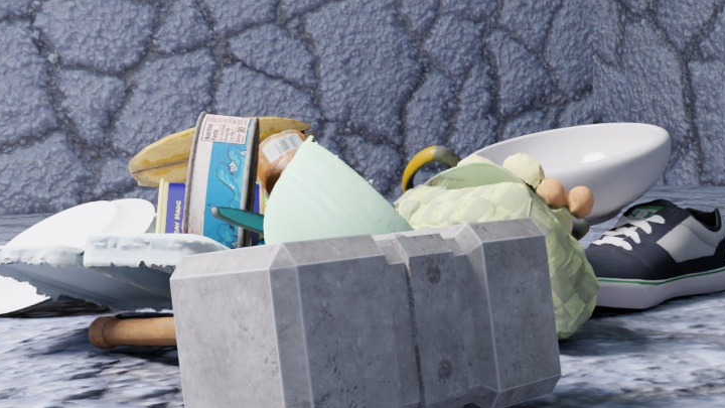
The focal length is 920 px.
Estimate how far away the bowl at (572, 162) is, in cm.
80.9
